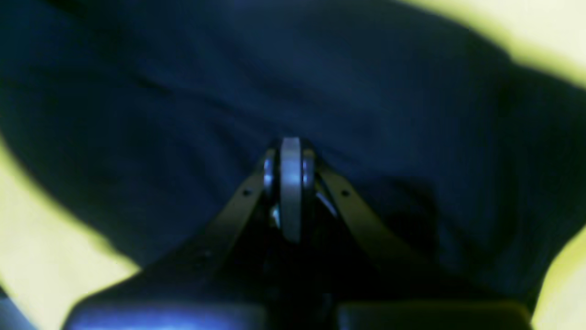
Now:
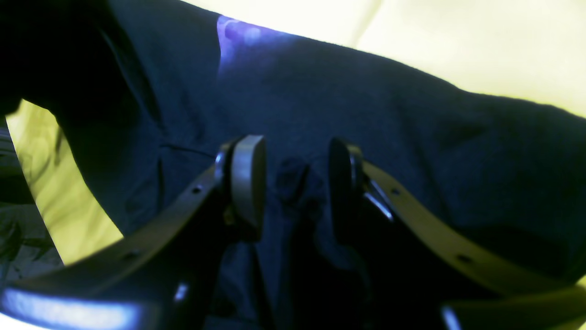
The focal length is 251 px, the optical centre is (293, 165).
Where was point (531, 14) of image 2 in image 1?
out of view
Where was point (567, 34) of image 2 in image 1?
out of view
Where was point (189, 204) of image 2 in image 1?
on the gripper
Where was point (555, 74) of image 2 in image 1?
out of view
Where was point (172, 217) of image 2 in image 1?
on the gripper
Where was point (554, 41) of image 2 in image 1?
out of view
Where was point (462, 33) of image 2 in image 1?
out of view
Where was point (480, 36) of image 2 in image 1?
out of view
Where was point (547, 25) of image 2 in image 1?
out of view
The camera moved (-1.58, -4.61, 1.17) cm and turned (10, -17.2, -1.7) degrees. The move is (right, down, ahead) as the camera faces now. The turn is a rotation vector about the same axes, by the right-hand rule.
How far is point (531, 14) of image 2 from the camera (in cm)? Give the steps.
Match in image 1: out of view, so can't triangulate
Depth by eye ≈ 12.4 cm
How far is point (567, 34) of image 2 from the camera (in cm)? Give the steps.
Match in image 1: out of view, so can't triangulate
Depth by eye ≈ 11.7 cm
